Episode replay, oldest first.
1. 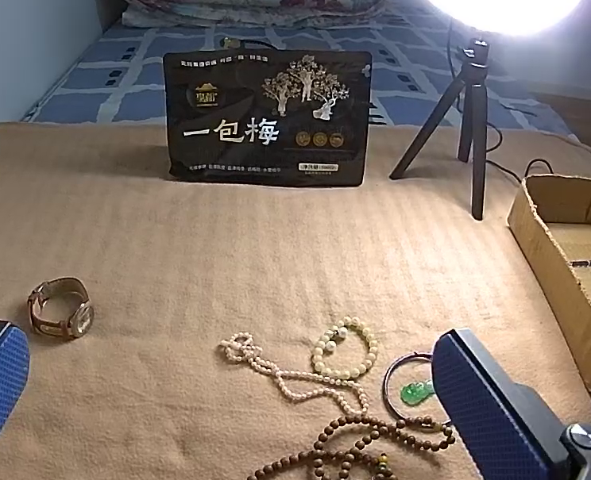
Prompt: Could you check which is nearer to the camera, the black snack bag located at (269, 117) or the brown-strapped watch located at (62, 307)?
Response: The brown-strapped watch

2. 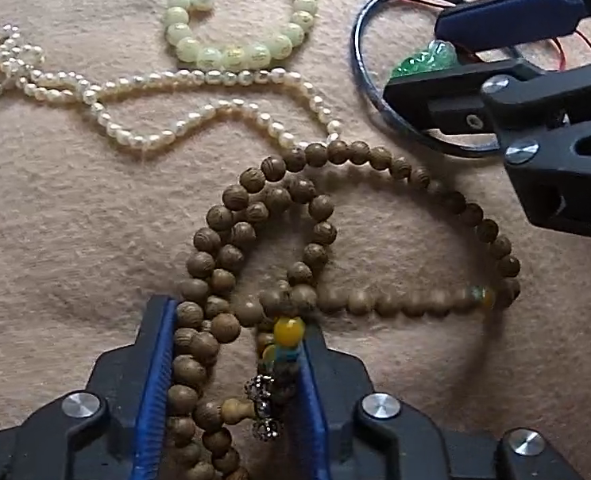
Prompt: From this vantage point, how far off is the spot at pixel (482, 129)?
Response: 12.2 centimetres

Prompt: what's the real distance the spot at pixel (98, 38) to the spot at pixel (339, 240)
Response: 10.1 centimetres

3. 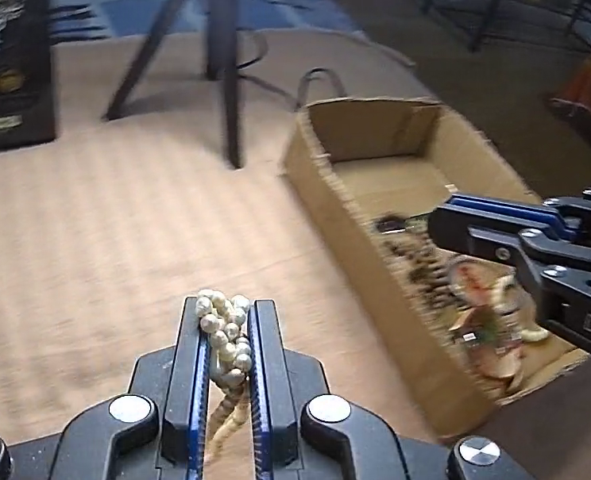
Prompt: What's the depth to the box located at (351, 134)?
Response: 41.5 centimetres

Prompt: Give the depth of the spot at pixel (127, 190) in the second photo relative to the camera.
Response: 12.7 centimetres

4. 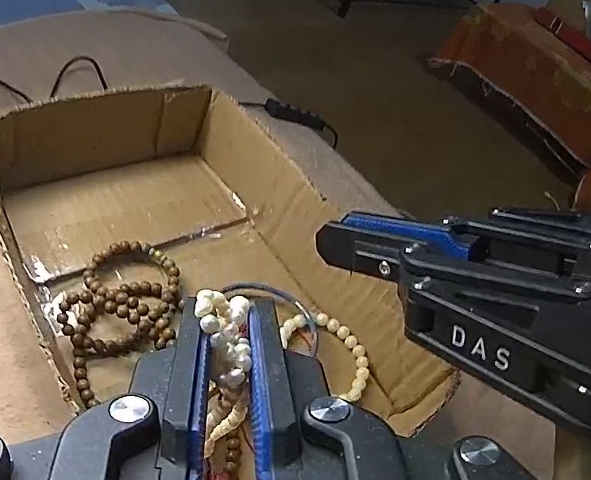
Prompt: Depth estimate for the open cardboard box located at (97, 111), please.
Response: 29.0 centimetres

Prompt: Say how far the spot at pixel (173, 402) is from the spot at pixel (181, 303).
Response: 19.5 centimetres

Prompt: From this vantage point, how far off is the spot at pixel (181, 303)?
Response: 27.5 centimetres

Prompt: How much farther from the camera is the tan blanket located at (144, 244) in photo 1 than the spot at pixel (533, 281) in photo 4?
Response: 34.6 centimetres

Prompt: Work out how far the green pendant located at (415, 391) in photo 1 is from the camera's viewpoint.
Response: 36.8 centimetres

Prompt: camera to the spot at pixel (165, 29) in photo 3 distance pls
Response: 36.2 centimetres

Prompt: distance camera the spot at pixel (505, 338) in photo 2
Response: 13.0 centimetres

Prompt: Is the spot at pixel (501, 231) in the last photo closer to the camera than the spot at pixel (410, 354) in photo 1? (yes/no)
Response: Yes

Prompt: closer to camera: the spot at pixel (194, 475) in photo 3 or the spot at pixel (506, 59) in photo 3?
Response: The spot at pixel (194, 475) in photo 3

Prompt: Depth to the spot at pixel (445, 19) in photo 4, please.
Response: 218.7 centimetres

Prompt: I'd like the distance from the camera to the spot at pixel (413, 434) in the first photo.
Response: 33.9 centimetres

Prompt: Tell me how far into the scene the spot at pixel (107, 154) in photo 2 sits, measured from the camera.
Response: 12.9 centimetres

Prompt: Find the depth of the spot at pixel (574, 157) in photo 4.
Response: 135.5 centimetres

